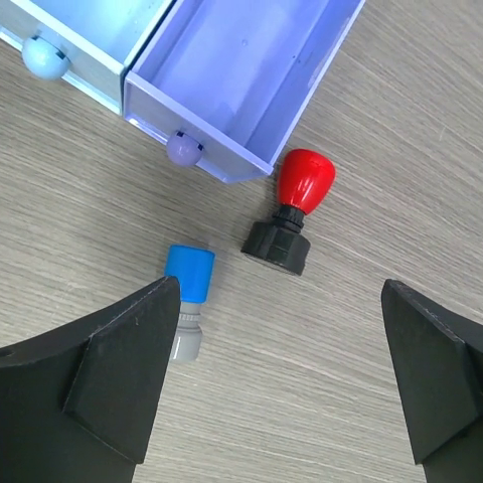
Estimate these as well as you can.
Quick sanity check: is the violet-blue bin at <225, 77> closer than 30 centimeters to the end effector tips? Write 1 for yes and 0 for no. Answer: 1
